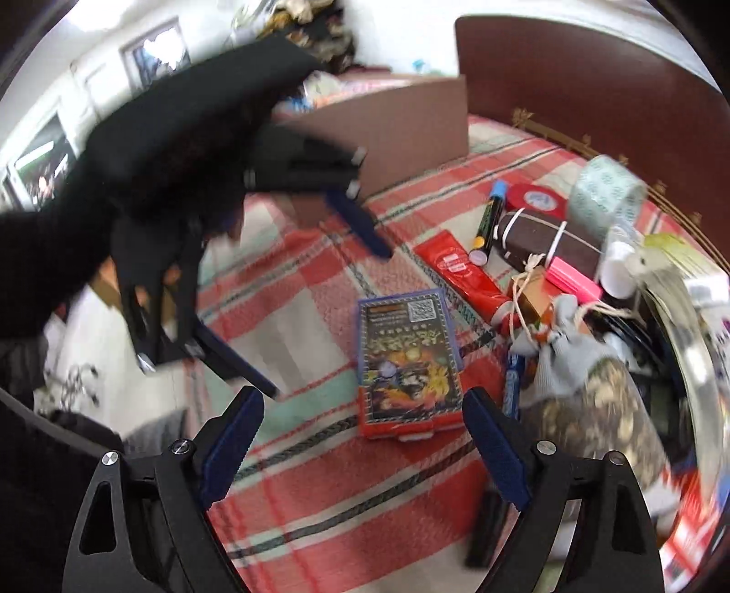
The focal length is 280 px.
the spot at pixel (279,130)/the spot at pixel (267,303) closer to camera: the spot at pixel (279,130)
farther from lens, the spot at pixel (264,332) or the spot at pixel (448,475): the spot at pixel (264,332)
true distance the spot at pixel (448,475) to the spot at pixel (279,130): 0.201 metres
the spot at pixel (181,271) distance from lens: 0.103 metres
more distant of the spot at pixel (336,393) / the spot at pixel (275,161): the spot at pixel (336,393)
